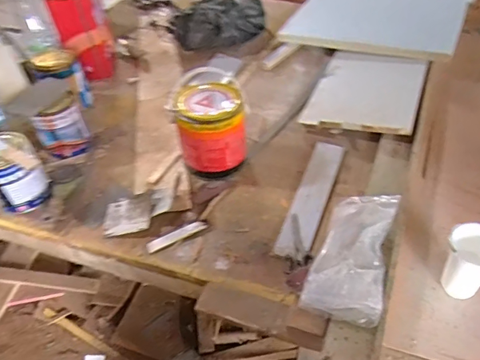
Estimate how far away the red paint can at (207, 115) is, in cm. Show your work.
Edges: (207, 66), (207, 178)
Real size ≈ 25.3 cm
Apparent size = 178 - 66 = 112 px
Focal length ≈ 430 px
Distance from the camera = focal length · real size / apparent size = 430 · 25.3 / 112 = 97.1 cm
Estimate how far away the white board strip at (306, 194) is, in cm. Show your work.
Edges: (333, 144), (287, 257)
Real size ≈ 27.1 cm
Apparent size = √((333 - 287)² + (257 - 144)²) = 122 px
Distance from the camera = focal length · real size / apparent size = 430 · 27.1 / 122 = 95.5 cm
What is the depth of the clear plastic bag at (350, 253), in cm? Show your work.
Edges: (366, 196), (338, 321)
Real size ≈ 24.5 cm
Apparent size = √((366 - 338)² + (321 - 196)²) = 128 px
Distance from the camera = focal length · real size / apparent size = 430 · 24.5 / 128 = 82.3 cm
